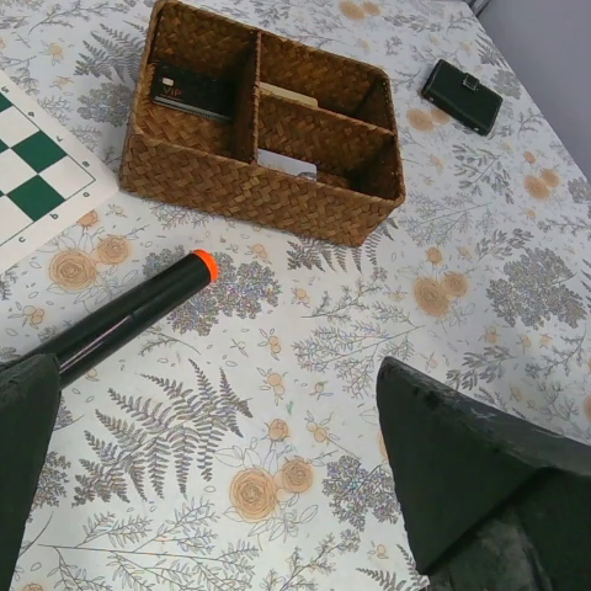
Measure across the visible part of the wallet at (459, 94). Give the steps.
Actual size ≈ 10.8 cm
Endpoints: (430, 74), (495, 118)
Size in pixels = √((495 - 430)² + (118 - 74)²) = 78 px
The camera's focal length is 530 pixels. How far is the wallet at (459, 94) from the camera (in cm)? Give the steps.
Depth = focal length · actual size / size in pixels = 530 · 10.8 / 78 = 73.4 cm
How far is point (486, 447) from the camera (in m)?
0.086
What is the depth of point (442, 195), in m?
0.636
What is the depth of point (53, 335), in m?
0.422
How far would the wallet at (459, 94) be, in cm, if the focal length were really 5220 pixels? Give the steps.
Depth = focal length · actual size / size in pixels = 5220 · 10.8 / 78 = 722.8 cm
